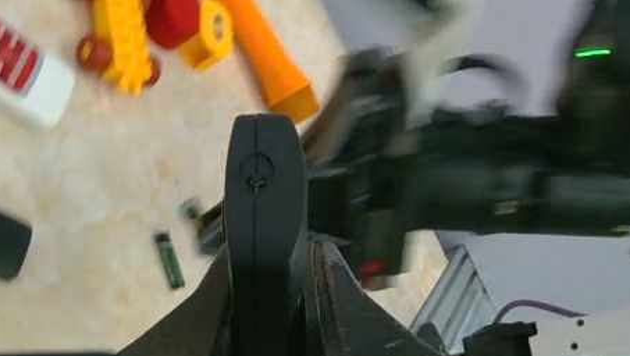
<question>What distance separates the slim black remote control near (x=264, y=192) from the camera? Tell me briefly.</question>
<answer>Close to 100 mm.</answer>
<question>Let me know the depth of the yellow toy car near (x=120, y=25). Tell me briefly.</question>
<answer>Looks like 442 mm.</answer>
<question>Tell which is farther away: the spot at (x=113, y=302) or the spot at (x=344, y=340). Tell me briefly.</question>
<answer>Probably the spot at (x=113, y=302).</answer>
